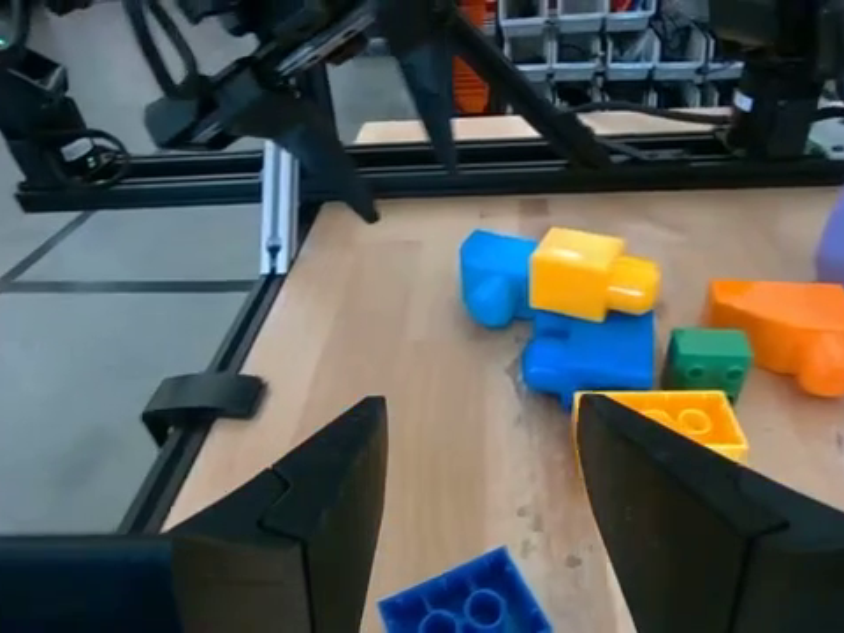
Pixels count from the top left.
How far forward until the jaws are level with the blue brick at <472, 600>? -> roughly 4.5 centimetres
